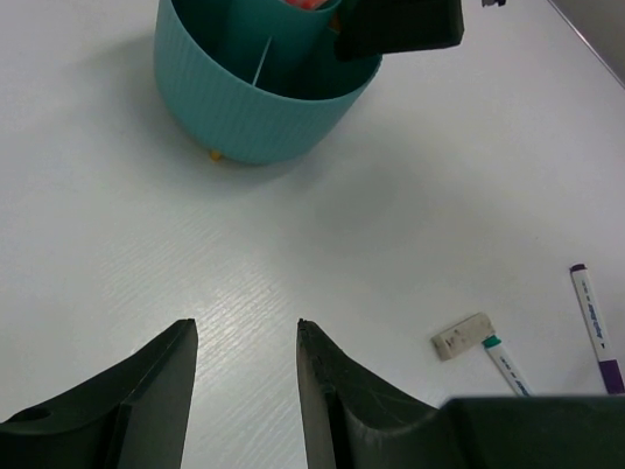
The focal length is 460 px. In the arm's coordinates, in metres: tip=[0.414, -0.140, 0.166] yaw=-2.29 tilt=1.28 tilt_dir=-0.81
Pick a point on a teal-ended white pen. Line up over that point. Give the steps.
Teal-ended white pen: pixel (493, 344)
Going straight down, the gripper lands at: (183, 395)
Error right in the image ≈ 0.249 m
Error up in the image ≈ 0.048 m
Image right, in the arm's axes = (cos(yaw), sin(yaw)) = (cos(-2.29), sin(-2.29)) = (-0.659, -0.752)
Image up, in the arm's axes = (-sin(yaw), cos(yaw)) = (0.752, -0.659)
Move = error right × image right + error up × image up = 0.249 × (-0.659, -0.752) + 0.048 × (0.752, -0.659) = (-0.128, -0.219) m
Target = tip + move = (0.414, -0.140) + (-0.128, -0.219) = (0.286, -0.359) m
Length of the move = √((-0.128)² + (-0.219)²) = 0.254 m
Already lined up (within 0.02 m)? 0.254 ≥ 0.02, so no
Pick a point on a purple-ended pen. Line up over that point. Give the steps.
Purple-ended pen: pixel (591, 312)
Going straight down, the gripper lands at: (183, 395)
Error right in the image ≈ 0.375 m
Error up in the image ≈ 0.088 m
Image right, in the arm's axes = (cos(yaw), sin(yaw)) = (cos(-2.29), sin(-2.29)) = (-0.659, -0.752)
Image up, in the arm's axes = (-sin(yaw), cos(yaw)) = (0.752, -0.659)
Move = error right × image right + error up × image up = 0.375 × (-0.659, -0.752) + 0.088 × (0.752, -0.659) = (-0.181, -0.340) m
Target = tip + move = (0.414, -0.140) + (-0.181, -0.340) = (0.233, -0.480) m
Length of the move = √((-0.181)² + (-0.340)²) = 0.385 m
Already lined up (within 0.02 m)? 0.385 ≥ 0.02, so no
